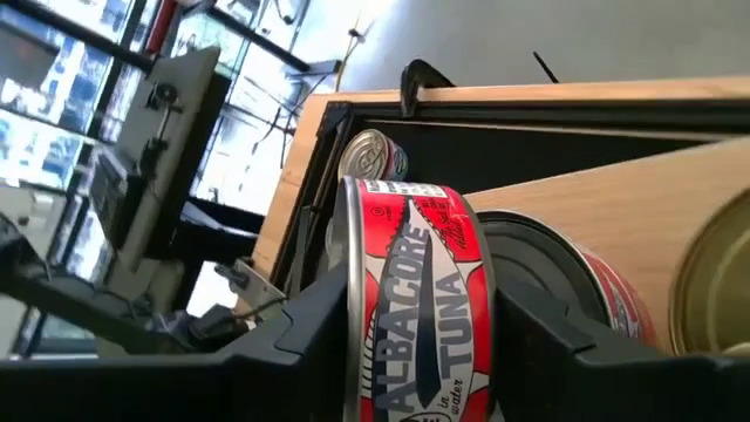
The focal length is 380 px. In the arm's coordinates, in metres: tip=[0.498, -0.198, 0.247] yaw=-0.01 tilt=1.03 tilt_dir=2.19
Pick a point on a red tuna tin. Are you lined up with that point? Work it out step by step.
Red tuna tin: pixel (413, 292)
Going straight down, the gripper lands at: (636, 333)
Offset right in the image ~ 0.015 m, ignoring height (the point only appears left of the landing spot because of the viewpoint)
Offset up in the image ~ -0.010 m, ignoring height (the point only appears above the landing spot because of the viewpoint)
Image right, in the arm's axes = (cos(yaw), sin(yaw)) = (cos(-0.01), sin(-0.01)) = (1.000, -0.010)
Image up, in the arm's axes = (-sin(yaw), cos(yaw)) = (0.010, 1.000)
Move = offset right * image right + offset up * image up = 0.015 * (1.000, -0.010) + (-0.010) * (0.010, 1.000) = (0.015, -0.010) m
New position = tip + move = (0.498, -0.198) + (0.015, -0.010) = (0.513, -0.208) m
Length of the move = sqrt(0.015**2 + (-0.010)**2) = 0.018 m
Lined up (within 0.02 m)? 0.018 < 0.02, so yes
